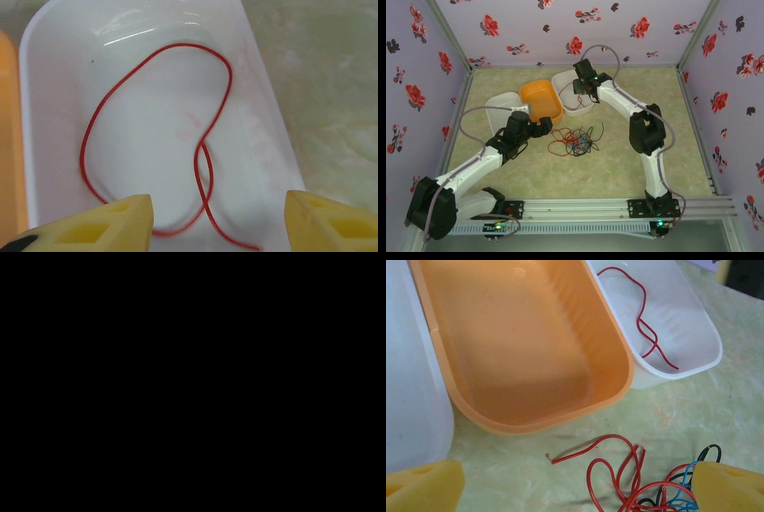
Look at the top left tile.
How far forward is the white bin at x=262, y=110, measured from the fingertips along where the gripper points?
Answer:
9.3 cm
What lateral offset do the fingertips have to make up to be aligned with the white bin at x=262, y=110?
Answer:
3.2 cm to the right
